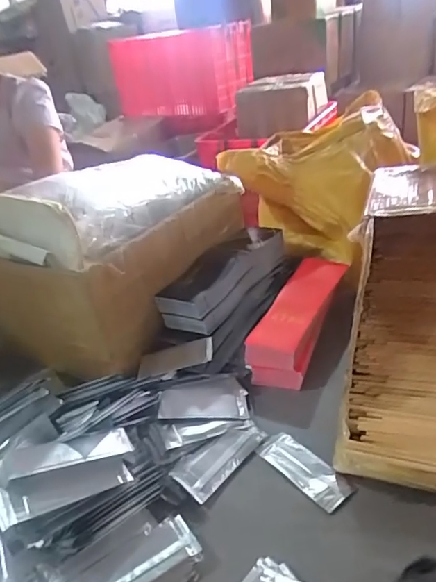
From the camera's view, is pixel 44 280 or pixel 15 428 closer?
pixel 15 428

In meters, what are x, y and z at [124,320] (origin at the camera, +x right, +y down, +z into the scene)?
(-0.137, 0.044, 0.709)

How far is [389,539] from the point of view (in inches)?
18.52

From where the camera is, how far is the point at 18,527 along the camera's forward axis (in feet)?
1.424

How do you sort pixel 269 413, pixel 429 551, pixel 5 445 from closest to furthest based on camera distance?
pixel 429 551, pixel 5 445, pixel 269 413

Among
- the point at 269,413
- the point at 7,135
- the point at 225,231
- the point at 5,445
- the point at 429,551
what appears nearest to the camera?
the point at 429,551

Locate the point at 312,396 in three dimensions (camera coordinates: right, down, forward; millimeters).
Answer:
(132, 148, 662)

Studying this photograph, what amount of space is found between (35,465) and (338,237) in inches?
26.10

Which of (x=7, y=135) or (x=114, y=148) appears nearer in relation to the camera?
(x=7, y=135)

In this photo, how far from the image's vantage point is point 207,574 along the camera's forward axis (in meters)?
0.468

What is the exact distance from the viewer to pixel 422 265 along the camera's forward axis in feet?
2.371

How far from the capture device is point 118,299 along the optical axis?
69.1cm

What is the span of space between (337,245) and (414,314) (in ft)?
0.946

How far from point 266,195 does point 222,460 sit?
56.0 centimetres

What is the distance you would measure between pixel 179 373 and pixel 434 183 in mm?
461

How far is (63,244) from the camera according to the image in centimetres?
64.9

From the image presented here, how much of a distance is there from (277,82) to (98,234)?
146.7 cm

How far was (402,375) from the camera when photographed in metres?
0.607

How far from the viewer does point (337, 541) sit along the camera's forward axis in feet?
1.557

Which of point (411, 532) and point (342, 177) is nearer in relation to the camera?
point (411, 532)

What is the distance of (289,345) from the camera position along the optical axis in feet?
2.239

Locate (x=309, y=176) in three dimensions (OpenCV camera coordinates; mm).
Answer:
(178, -220, 935)

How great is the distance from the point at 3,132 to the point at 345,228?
985 mm
